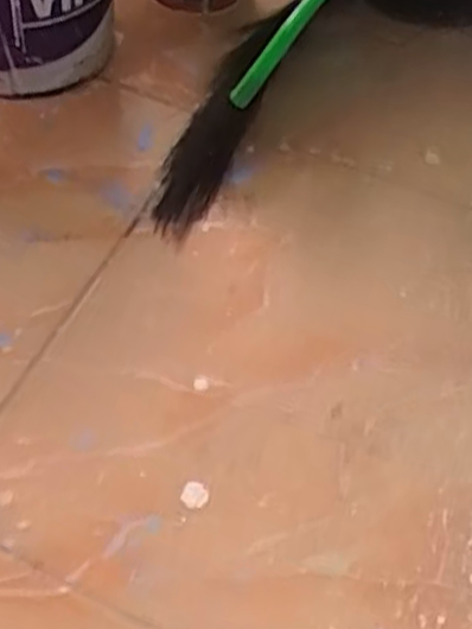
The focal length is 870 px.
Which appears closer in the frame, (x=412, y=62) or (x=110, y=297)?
(x=110, y=297)

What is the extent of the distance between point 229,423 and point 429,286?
197mm

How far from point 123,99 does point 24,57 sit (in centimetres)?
10.0

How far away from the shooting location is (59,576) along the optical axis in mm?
527

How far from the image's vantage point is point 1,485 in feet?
1.807

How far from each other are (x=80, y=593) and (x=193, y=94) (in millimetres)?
451

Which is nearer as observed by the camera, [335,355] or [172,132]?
[335,355]

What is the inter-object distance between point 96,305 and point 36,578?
0.197 metres

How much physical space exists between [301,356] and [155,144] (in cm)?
23.7

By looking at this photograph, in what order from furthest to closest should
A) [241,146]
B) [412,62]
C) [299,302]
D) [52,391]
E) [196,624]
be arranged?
[412,62] → [241,146] → [299,302] → [52,391] → [196,624]

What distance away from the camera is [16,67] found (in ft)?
2.368

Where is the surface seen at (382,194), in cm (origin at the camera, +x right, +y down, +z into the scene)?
(12.2, -10.1, 72.3)

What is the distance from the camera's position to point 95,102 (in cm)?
76.0

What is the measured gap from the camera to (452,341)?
0.633 meters

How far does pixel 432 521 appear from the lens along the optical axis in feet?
1.834

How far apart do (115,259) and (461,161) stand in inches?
11.89

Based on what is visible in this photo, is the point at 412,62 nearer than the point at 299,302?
No

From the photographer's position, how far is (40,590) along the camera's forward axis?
0.522m

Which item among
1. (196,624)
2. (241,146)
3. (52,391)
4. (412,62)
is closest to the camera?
(196,624)

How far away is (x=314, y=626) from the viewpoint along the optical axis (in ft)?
1.694

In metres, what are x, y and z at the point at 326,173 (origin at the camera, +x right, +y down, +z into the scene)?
(0.078, -0.120, 0.737)

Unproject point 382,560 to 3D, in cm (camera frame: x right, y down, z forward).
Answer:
(8.7, 14.6, 54.3)

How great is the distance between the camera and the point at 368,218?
2.344ft
